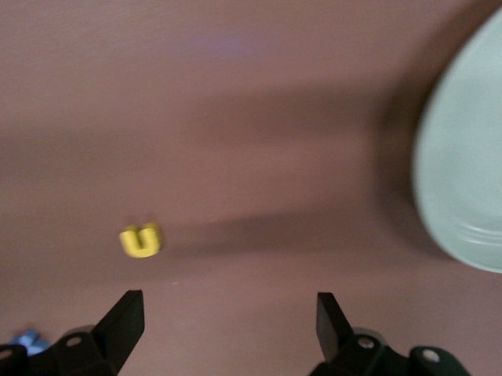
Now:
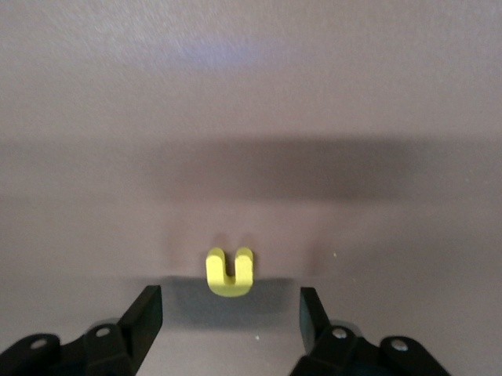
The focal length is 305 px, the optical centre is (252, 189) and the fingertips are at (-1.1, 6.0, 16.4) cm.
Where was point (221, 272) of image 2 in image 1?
[134, 242]
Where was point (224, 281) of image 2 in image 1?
[137, 247]
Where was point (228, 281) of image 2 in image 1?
[140, 247]
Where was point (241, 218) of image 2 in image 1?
[142, 203]
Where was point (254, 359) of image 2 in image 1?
[175, 298]
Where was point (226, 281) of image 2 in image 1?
[139, 247]
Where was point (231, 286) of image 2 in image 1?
[143, 250]
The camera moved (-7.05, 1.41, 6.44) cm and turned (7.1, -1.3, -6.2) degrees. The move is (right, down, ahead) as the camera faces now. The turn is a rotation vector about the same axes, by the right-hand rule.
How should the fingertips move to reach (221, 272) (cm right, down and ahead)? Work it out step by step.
Match in image 1: (134, 242)
Lens distortion: small
Without the rotation = (134, 242) rotated by (-7.1, 1.3, 6.2) degrees = (132, 268)
Shift in x = 132 - 221 = -89 px
Pixels from centre = 132 - 252 = -120 px
Depth = (focal length · move right - pixels from centre · move ahead) / shift = (305 · (-7.05) - (-120) · 6.44) / (-89) = (-2150.25 - (-772.8)) / (-89) = -1377.45 / (-89) = 15.5 cm
Right of the camera = (x - centre x) · depth / focal length = (221 - 252) · 15.5 / 305 = -1.6 cm
Down from the camera = (y - centre y) · depth / focal length = (272 - 189) · 15.5 / 305 = 4.2 cm
Offset = (right, down, depth) - fingertips = (-1.6, 4.2, 15.5) - (-1.1, 6.0, 16.4) = (-0.5, -1.8, -0.9) cm
Between the fingers? maybe
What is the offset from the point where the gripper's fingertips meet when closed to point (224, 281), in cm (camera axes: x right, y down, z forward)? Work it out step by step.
Match in image 1: (137, 247)
Lens distortion: small
Without the rotation = (137, 247) rotated by (-7.1, 1.3, 6.2) degrees = (134, 274)
Shift in x = 134 - 224 = -90 px
Pixels from centre = 134 - 252 = -118 px
Depth = (focal length · move right - pixels from centre · move ahead) / shift = (305 · (-7.05) - (-118) · 6.44) / (-90) = (-2150.25 - (-759.92)) / (-90) = -1390.33 / (-90) = 15.4 cm
Right of the camera = (x - centre x) · depth / focal length = (224 - 252) · 15.4 / 305 = -1.4 cm
Down from the camera = (y - centre y) · depth / focal length = (281 - 189) · 15.4 / 305 = 4.6 cm
Offset = (right, down, depth) - fingertips = (-1.4, 4.6, 15.4) - (-1.1, 6.0, 16.4) = (-0.3, -1.4, -1.0) cm
Between the fingers? maybe
